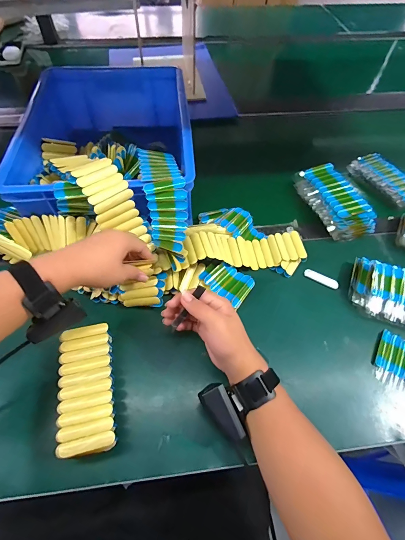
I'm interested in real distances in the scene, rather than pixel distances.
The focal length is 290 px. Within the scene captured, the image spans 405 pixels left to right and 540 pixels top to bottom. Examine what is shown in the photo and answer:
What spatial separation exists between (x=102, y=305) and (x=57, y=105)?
469 millimetres

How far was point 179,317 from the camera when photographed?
0.40 metres

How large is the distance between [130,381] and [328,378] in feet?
1.01

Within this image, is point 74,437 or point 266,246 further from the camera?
point 266,246

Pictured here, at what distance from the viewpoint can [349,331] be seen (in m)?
0.48

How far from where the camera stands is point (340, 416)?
41.5 cm

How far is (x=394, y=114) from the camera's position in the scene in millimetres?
1559

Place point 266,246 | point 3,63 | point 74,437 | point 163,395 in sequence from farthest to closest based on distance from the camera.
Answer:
point 3,63 → point 266,246 → point 163,395 → point 74,437

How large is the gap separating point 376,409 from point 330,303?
0.17 meters

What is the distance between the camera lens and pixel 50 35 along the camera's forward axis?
1.02 m

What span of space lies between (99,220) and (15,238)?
0.17 metres

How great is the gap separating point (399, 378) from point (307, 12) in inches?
100.95

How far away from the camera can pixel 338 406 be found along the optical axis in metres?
0.42

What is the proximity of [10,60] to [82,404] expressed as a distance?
44.34 inches

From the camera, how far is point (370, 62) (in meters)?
2.11

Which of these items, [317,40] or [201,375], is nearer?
[201,375]

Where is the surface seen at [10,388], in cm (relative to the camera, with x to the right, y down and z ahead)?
(-27.6, 16.9, 41.8)

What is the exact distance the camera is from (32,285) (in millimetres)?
329

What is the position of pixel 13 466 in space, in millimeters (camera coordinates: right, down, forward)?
(-242, 251, 373)

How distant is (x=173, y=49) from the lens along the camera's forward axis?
1.02 metres

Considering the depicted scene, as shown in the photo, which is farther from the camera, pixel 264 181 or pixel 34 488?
pixel 264 181

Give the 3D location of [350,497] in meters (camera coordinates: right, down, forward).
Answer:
(0.159, 0.245, 0.314)

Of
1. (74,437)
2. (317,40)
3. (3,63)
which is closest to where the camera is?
(74,437)
